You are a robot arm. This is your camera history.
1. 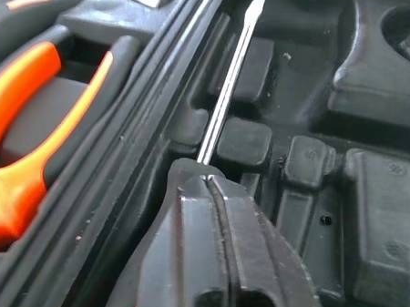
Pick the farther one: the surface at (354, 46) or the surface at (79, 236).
The surface at (354, 46)
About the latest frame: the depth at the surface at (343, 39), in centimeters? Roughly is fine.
About 17 cm
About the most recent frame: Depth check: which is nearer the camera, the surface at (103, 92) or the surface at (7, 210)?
The surface at (7, 210)
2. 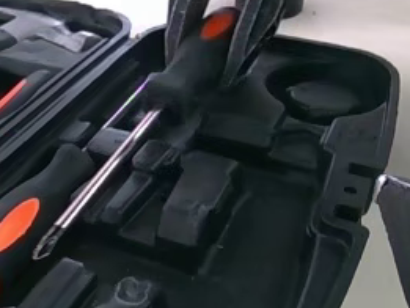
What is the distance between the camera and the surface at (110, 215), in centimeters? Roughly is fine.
About 23 cm
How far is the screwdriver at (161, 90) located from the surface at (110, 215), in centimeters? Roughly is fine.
About 7 cm
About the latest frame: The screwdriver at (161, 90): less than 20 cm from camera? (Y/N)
N
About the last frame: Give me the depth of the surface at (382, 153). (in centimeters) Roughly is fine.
About 26 cm
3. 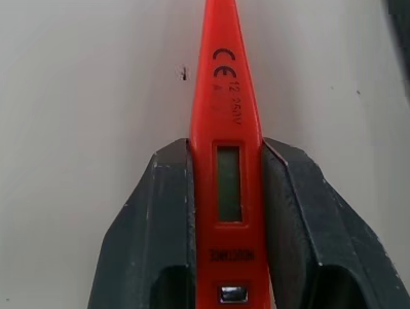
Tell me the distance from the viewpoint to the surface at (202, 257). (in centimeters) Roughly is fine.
About 8 cm
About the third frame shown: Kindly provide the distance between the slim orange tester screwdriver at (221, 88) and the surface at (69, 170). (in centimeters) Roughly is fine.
About 4 cm
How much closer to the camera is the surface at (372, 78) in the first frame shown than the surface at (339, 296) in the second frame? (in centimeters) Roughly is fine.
4 cm
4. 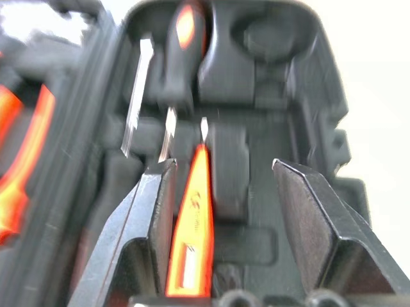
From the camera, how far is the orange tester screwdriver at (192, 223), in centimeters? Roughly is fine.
About 12 cm
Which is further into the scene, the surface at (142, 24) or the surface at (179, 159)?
The surface at (142, 24)
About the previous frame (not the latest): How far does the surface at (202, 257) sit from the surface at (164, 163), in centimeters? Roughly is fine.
About 2 cm
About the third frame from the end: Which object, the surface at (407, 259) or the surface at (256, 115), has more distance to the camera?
The surface at (256, 115)
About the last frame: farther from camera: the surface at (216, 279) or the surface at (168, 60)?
The surface at (168, 60)
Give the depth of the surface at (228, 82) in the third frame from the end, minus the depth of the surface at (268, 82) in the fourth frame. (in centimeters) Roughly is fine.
13 cm
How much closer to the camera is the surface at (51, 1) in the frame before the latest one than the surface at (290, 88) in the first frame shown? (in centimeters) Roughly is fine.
6 cm
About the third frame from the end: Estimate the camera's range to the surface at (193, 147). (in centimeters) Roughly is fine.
About 28 cm
